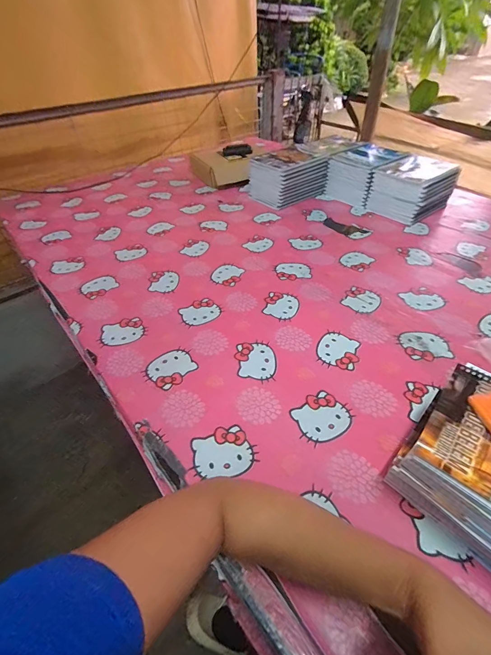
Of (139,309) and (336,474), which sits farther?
(139,309)

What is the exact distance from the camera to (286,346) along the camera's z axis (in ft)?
1.922

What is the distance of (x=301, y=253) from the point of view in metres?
0.823

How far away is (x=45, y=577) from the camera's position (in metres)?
0.195

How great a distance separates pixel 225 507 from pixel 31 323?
1555mm

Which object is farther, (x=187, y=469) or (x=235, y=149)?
(x=235, y=149)

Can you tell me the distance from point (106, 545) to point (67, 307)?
0.541 metres

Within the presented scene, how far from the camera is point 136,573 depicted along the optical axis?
0.225m

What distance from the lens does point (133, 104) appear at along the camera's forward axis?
4.625 feet

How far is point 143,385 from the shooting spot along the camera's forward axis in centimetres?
52.2

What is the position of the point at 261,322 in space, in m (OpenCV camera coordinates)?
(0.030, -0.009, 0.630)

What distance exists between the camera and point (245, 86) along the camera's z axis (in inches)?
62.04

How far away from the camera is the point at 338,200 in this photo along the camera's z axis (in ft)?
3.426

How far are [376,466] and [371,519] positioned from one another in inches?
2.57

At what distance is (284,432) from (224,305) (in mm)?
305

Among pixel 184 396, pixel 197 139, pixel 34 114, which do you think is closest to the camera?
pixel 184 396

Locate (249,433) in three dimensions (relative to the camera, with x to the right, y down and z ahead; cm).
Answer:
(0.5, 15.0, 46.0)

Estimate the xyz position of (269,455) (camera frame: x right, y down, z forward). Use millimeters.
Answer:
(32, 172, 437)

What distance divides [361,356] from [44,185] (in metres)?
1.407

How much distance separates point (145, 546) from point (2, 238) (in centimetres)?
156.8

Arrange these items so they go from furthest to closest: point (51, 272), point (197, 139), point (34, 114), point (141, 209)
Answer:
point (197, 139), point (34, 114), point (141, 209), point (51, 272)

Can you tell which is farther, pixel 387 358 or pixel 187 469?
pixel 387 358

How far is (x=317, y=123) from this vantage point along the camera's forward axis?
1.984 metres
